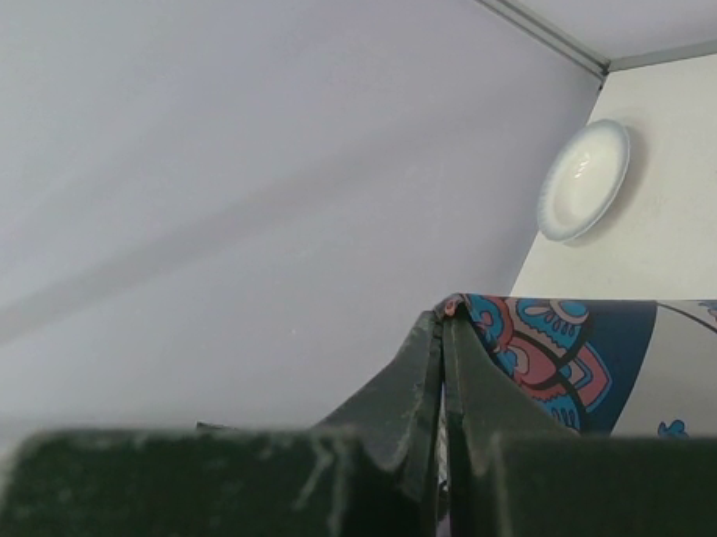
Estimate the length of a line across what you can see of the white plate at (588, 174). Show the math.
Real span ≈ 20.6 cm
Opposite edges: (549, 239), (616, 122)
Span in the image = √((616 − 549)² + (239 − 122)²) = 135 px
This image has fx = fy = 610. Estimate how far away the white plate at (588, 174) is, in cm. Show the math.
Depth = focal length × real span / span in the image = 610 × 20.6 / 135 = 93.1 cm
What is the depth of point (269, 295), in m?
1.000
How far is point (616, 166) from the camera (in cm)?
91.1
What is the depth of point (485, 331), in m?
0.147
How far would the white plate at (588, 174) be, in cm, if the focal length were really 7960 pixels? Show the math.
Depth = focal length × real span / span in the image = 7960 × 20.6 / 135 = 1214.6 cm
